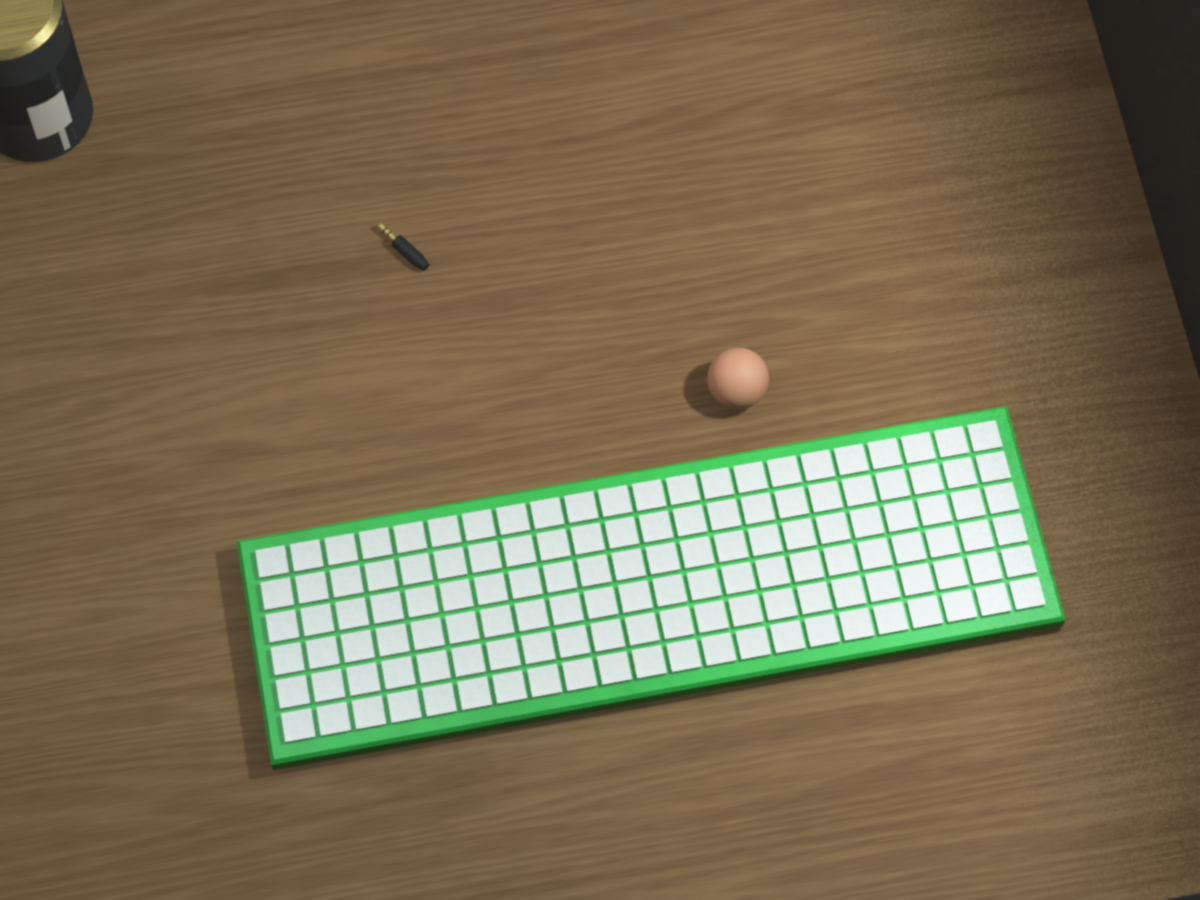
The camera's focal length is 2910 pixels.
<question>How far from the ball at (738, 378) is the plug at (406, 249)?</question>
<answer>0.21 meters</answer>
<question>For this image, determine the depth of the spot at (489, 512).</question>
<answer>1.60 meters</answer>
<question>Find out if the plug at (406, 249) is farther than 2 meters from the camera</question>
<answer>no</answer>
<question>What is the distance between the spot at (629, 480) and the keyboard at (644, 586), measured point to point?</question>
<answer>0.06 meters</answer>
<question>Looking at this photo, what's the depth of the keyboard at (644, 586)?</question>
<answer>1.58 meters</answer>
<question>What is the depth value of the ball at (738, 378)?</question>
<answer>1.61 meters</answer>
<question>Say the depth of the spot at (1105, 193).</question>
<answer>1.70 meters</answer>
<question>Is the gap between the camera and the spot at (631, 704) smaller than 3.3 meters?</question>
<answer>yes</answer>
